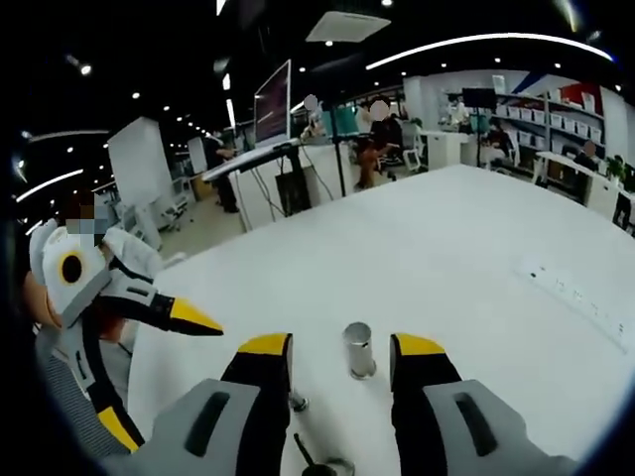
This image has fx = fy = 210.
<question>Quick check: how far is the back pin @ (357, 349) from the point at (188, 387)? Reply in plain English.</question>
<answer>~7.9 in</answer>
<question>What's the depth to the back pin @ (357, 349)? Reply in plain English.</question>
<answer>Close to 5.2 in.</answer>
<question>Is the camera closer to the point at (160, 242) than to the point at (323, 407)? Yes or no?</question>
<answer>No</answer>
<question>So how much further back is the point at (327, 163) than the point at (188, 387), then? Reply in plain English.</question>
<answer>Just about 70.1 in.</answer>
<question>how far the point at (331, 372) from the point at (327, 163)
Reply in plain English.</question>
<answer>Around 77.6 in, point to point.</answer>
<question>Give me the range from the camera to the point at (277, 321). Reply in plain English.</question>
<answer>It's roughly 9.3 in from the lens.</answer>
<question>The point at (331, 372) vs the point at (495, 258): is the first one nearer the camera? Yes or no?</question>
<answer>Yes</answer>
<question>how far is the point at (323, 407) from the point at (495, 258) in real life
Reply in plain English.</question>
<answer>Roughly 12.0 in.</answer>
